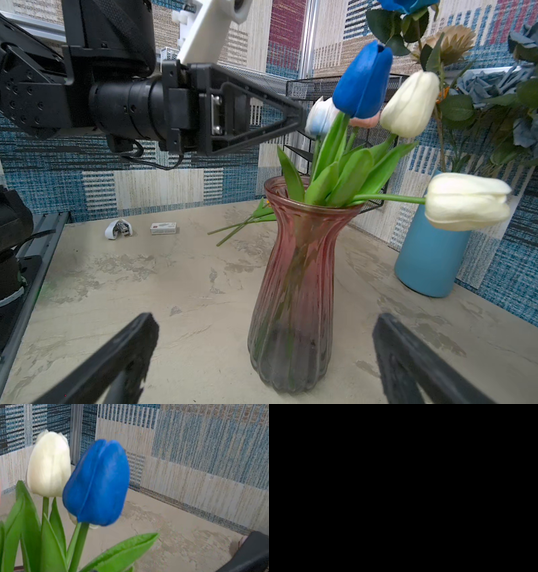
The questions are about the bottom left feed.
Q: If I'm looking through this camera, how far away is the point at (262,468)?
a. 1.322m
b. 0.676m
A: b.
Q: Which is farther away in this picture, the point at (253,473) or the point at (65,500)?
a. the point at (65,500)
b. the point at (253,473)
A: b.
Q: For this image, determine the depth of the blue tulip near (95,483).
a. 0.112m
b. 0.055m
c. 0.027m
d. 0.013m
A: a.
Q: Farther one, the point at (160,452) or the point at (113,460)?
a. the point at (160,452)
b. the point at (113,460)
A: a.
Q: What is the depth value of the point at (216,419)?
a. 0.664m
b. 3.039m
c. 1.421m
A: a.
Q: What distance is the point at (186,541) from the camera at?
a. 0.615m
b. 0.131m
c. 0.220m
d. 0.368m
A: a.
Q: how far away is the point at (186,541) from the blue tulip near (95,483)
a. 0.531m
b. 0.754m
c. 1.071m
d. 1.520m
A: a.
